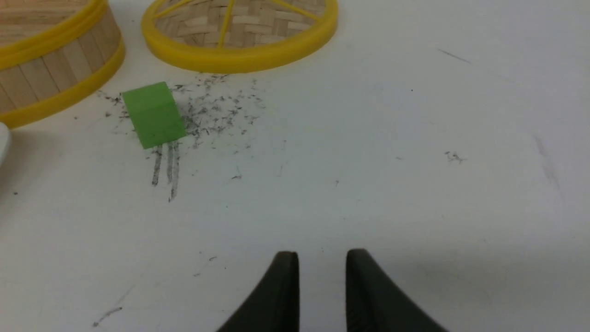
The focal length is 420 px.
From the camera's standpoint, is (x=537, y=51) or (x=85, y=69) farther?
(x=537, y=51)

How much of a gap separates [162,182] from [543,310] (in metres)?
0.252

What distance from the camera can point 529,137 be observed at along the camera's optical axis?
0.323 metres

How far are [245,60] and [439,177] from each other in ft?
0.710

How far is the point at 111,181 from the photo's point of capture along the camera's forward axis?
307mm

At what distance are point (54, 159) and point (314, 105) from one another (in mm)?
213

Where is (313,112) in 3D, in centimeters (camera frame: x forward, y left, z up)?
(35.9, -0.8, 5.3)

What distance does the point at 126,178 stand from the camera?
0.309m

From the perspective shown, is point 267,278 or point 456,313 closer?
point 267,278

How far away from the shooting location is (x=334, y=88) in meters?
0.384

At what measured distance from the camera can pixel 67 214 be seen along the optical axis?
0.937 feet

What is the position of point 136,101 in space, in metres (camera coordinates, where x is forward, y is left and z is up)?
(0.321, 0.128, 0.055)

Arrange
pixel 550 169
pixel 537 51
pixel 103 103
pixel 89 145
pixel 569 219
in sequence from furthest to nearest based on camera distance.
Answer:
pixel 537 51
pixel 103 103
pixel 89 145
pixel 550 169
pixel 569 219

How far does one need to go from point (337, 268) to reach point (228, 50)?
255 mm

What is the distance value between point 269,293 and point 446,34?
0.429 m

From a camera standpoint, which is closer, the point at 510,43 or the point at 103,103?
the point at 103,103

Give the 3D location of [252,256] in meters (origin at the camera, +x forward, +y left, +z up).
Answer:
(0.255, 0.031, -0.050)

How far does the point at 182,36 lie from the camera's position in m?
0.426

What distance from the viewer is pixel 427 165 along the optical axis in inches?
12.01

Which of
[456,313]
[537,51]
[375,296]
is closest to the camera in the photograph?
[375,296]

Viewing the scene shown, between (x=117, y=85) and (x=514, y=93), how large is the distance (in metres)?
0.363

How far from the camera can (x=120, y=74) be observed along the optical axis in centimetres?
41.8

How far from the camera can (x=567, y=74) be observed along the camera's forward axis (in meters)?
0.382
